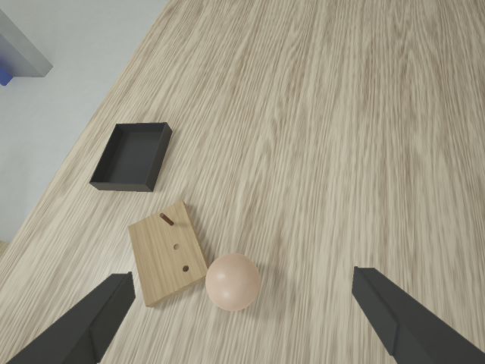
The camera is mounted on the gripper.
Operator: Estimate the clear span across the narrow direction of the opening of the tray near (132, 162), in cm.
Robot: 10
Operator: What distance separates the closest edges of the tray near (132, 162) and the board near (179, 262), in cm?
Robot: 5
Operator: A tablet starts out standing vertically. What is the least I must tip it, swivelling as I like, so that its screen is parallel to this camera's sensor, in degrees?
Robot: 59
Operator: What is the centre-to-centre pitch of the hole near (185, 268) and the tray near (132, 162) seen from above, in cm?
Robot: 24
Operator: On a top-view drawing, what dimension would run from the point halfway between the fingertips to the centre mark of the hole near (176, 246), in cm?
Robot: 17
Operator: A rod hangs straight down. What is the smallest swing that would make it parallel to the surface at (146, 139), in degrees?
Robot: 90
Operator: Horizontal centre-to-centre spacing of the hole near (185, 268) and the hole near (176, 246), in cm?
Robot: 4
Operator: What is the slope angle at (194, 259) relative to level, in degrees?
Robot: 0
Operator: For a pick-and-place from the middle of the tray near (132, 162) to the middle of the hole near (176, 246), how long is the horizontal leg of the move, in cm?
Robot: 21
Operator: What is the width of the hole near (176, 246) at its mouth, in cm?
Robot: 1
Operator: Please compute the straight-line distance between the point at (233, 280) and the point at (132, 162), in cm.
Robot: 31
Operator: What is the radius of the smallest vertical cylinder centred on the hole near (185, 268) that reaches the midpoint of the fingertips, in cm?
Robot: 14
